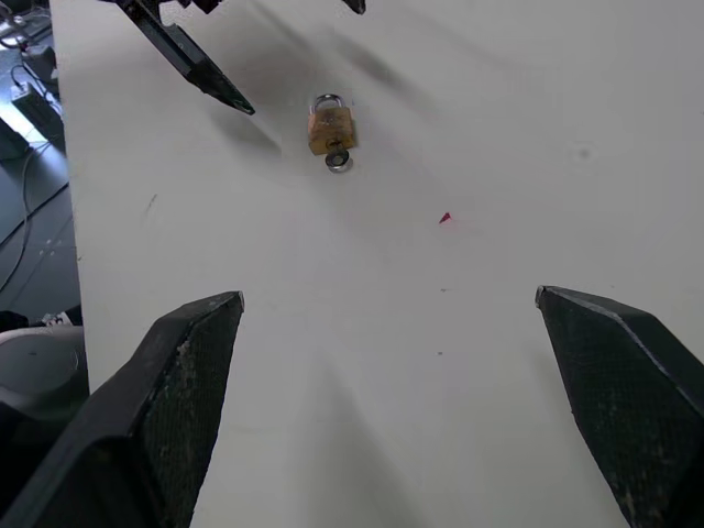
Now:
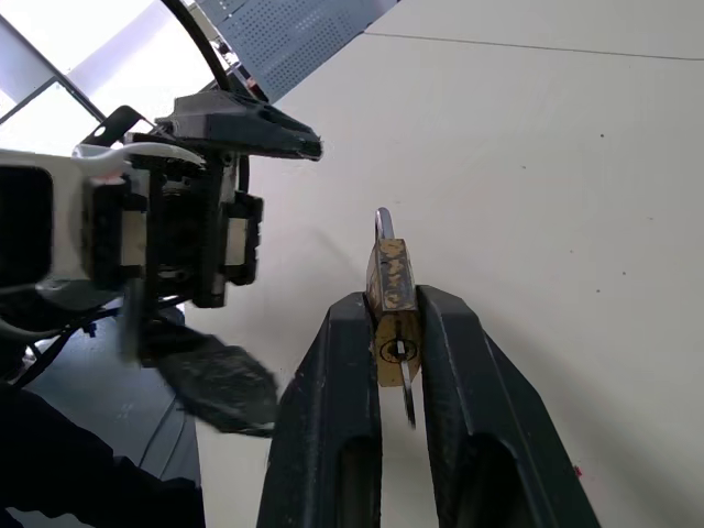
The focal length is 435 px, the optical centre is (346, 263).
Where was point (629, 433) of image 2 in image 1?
[493, 198]
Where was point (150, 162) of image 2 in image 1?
out of view
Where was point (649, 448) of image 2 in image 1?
[505, 207]
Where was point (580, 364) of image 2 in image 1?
[467, 152]
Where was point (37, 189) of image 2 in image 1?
out of view
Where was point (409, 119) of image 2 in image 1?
out of view
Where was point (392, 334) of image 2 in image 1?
on the gripper
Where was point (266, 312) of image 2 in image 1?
[164, 87]
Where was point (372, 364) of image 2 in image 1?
on the gripper
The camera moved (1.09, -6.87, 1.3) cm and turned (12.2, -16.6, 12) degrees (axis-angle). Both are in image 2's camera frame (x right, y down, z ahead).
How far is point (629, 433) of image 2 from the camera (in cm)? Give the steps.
Same point in image 1: (493, 198)
Lens distortion: small
With the camera's turn undone = (493, 198) rotated by (-12.2, 16.6, -12) degrees = (638, 241)
Shift in y = 241 − 433 = -192 px
Pixels from centre = 241 − 263 = -22 px
Depth = (focal length × move down − pixels from centre × move ahead) / shift = (435 × (-6.87) − (-22) × 1.3) / (-192) = (-2988.45 − (-28.6)) / (-192) = -2959.85 / (-192) = 15.4 cm
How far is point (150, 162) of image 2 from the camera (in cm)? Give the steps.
Same point in image 1: out of view, so can't triangulate
Depth by eye ≈ 14.9 cm
